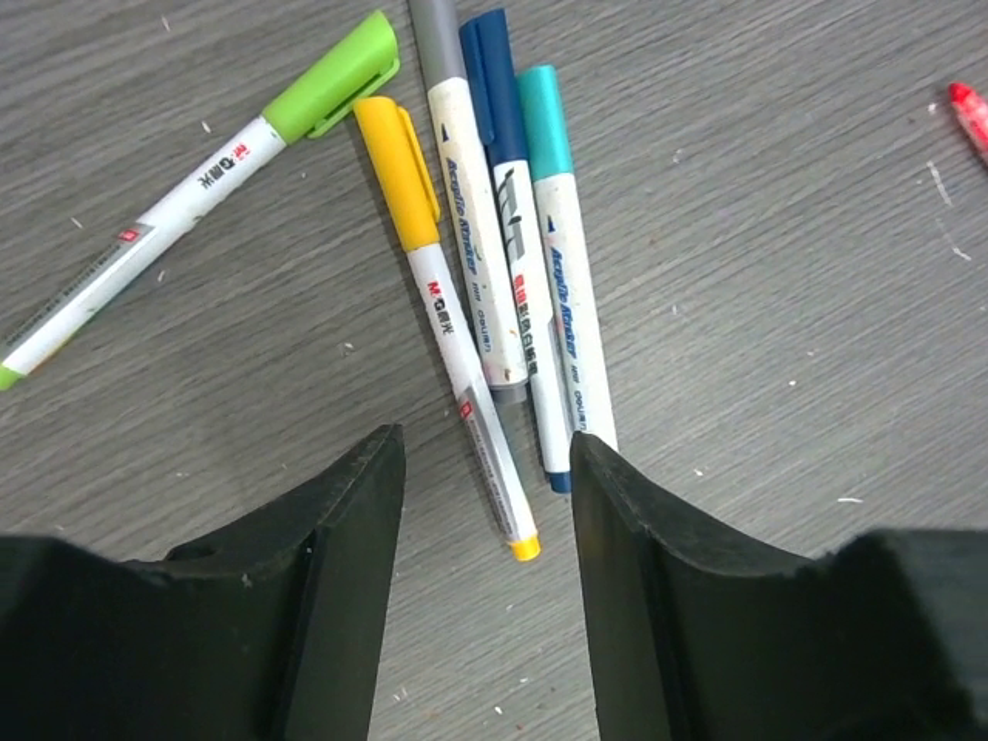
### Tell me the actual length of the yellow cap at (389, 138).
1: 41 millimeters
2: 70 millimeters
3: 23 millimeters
1

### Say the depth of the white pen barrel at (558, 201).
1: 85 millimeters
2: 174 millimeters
2

